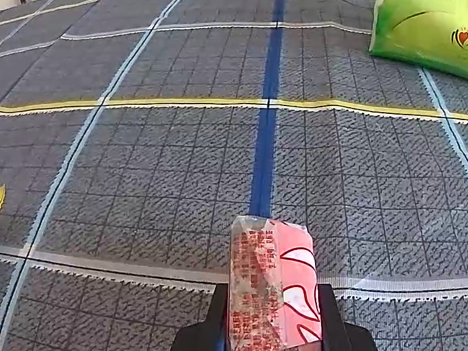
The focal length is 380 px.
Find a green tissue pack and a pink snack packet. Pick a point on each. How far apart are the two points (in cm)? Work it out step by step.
Green tissue pack: at (453, 20), depth ~ 19.9 cm
Pink snack packet: at (274, 306), depth ~ 9.6 cm
Gap in the image plane ~ 18.2 cm
Depth gap = 19.9 - 9.6 = 10.3 cm
Straight-line distance = sqrt(gap in the image plane**2 + depth gap**2) = sqrt(18.2**2 + 10.3**2) = 20.9 cm
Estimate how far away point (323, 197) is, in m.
0.161
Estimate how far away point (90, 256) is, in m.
0.143
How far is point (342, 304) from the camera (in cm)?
12.8
